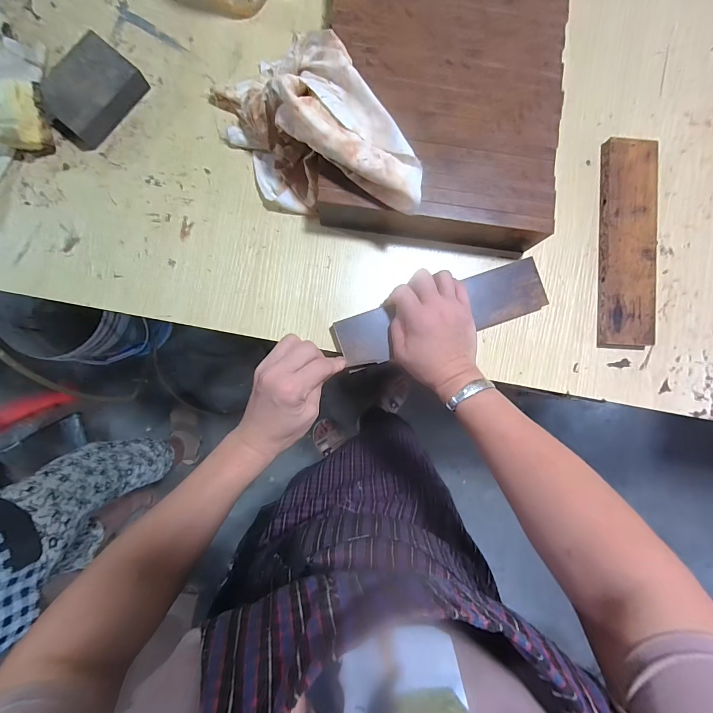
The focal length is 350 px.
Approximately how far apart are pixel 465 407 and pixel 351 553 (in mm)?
182

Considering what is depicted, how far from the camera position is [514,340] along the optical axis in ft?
1.379

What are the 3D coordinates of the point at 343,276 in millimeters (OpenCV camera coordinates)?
(-15, -96, 413)

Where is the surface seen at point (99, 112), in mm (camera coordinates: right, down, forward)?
(-280, -267, 379)

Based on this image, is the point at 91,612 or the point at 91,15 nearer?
the point at 91,612

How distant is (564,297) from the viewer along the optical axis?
425 mm

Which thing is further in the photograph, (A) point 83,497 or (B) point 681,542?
(B) point 681,542

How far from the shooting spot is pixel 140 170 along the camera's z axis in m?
0.400

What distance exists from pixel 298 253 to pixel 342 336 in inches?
4.43

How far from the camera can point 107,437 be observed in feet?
4.166

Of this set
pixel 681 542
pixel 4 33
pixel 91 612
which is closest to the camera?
pixel 91 612

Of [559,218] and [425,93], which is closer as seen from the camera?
[425,93]

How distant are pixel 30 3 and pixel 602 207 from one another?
0.716 meters

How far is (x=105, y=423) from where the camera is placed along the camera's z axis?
1.256 meters

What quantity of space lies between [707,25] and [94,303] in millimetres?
845

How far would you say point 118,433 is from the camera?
127.5 centimetres

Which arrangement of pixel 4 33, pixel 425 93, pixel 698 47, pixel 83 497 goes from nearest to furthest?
pixel 425 93
pixel 4 33
pixel 698 47
pixel 83 497

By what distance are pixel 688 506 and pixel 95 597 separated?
191.1 centimetres

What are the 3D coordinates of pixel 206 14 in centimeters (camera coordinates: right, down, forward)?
(-17.9, -41.0, 41.5)

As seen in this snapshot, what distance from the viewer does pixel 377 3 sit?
36.4 cm

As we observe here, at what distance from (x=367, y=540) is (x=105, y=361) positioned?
40.57 inches

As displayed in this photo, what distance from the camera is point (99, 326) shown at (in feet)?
3.160

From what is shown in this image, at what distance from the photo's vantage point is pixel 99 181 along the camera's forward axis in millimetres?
397
